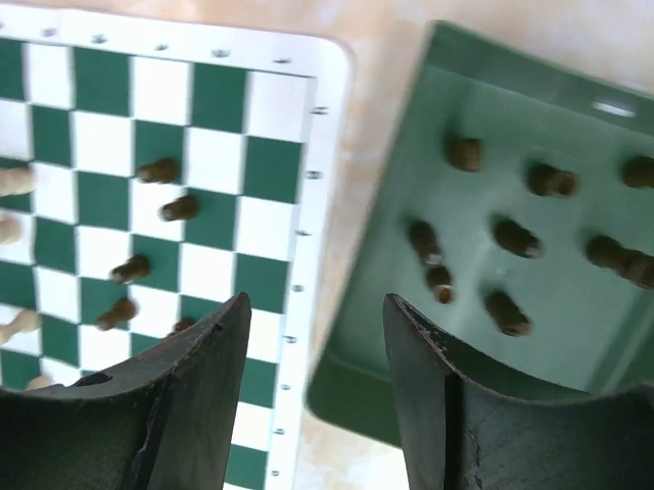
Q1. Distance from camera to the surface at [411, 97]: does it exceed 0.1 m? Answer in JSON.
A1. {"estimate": true}

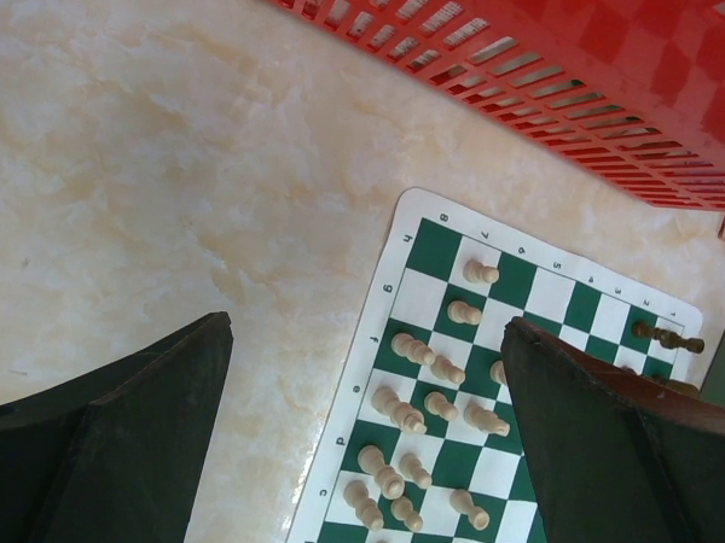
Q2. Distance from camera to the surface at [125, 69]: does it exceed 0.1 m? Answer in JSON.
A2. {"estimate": true}

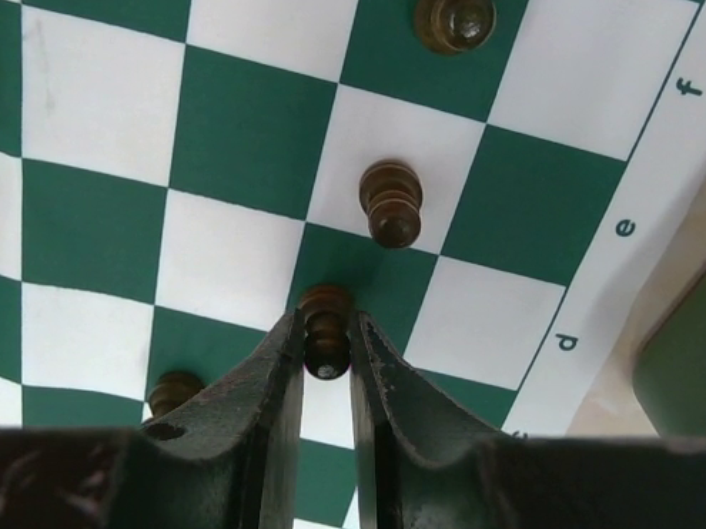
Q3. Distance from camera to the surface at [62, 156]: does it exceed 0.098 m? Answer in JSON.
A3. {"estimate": true}

